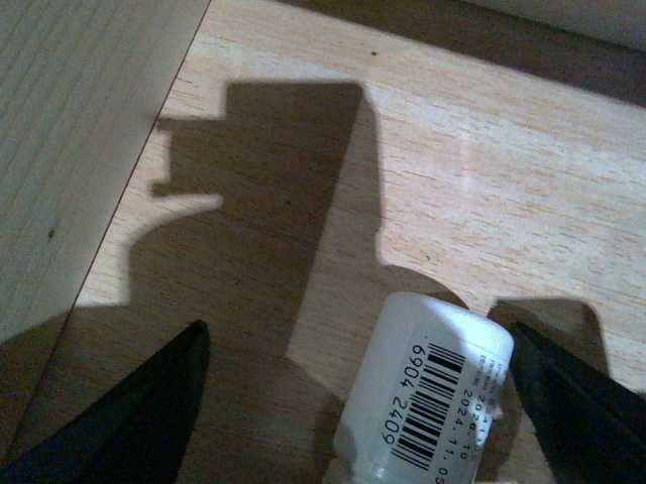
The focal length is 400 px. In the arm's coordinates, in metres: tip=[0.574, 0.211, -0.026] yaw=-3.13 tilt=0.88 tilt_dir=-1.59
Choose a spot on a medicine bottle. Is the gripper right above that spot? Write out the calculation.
Medicine bottle: pixel (424, 394)
Where the gripper would land: (350, 341)
Offset right in the picture ≈ 0.013 m
Offset up in the picture ≈ -0.014 m
Picture right, in the arm's axes = (cos(yaw), sin(yaw)) = (cos(-3.13), sin(-3.13)) = (-1.000, -0.012)
Picture up, in the arm's axes = (-sin(yaw), cos(yaw)) = (0.012, -1.000)
Move = offset right · picture right + offset up · picture up = 0.013 · (-1.000, -0.012) + (-0.014) · (0.012, -1.000) = (-0.013, 0.014) m
Target = tip + move = (0.574, 0.211) + (-0.013, 0.014) = (0.561, 0.225) m
Distance to move = √((-0.013)² + 0.014²) = 0.019 m
Lined up (within 0.02 m)? 0.019 < 0.02, so yes
